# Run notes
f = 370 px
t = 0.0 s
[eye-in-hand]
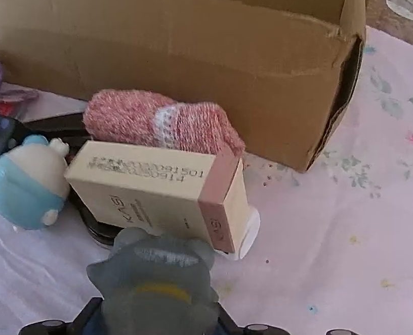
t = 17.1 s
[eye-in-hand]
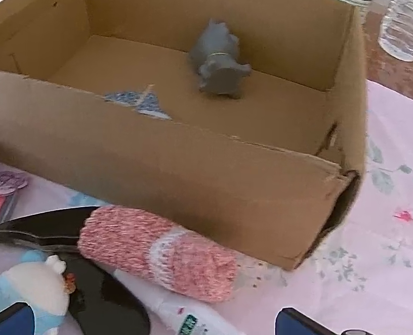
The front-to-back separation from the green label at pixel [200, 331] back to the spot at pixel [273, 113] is 155 millimetres.
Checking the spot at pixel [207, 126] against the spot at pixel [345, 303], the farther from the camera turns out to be the spot at pixel [207, 126].
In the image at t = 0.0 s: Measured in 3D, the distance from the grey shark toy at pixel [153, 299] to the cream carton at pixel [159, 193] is 49 millimetres.
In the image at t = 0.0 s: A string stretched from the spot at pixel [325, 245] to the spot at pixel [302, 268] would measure 22 millimetres.
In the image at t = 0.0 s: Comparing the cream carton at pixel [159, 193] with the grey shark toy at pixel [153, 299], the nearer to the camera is the grey shark toy.
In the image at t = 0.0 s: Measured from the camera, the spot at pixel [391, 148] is 266 millimetres away.
